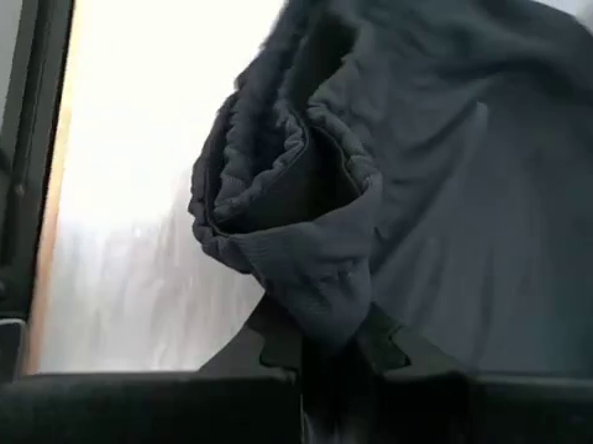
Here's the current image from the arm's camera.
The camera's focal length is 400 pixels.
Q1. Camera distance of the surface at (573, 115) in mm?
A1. 216

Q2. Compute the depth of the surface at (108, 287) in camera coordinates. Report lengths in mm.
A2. 159

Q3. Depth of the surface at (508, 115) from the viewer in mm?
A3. 209

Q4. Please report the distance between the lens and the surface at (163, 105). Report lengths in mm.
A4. 178

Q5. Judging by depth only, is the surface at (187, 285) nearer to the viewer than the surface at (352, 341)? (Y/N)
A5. N.

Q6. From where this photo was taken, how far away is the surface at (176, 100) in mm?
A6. 180

